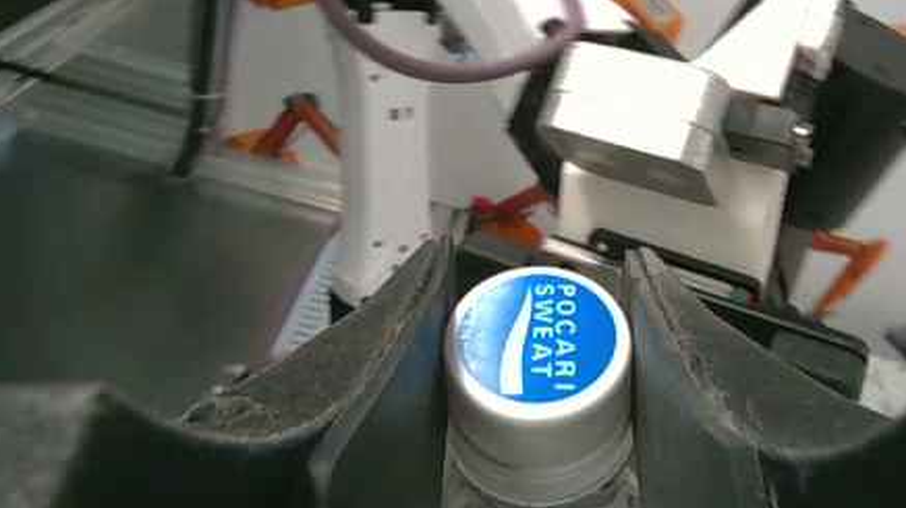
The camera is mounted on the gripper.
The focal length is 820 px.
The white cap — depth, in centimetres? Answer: 12.2
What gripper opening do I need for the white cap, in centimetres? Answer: 2.6
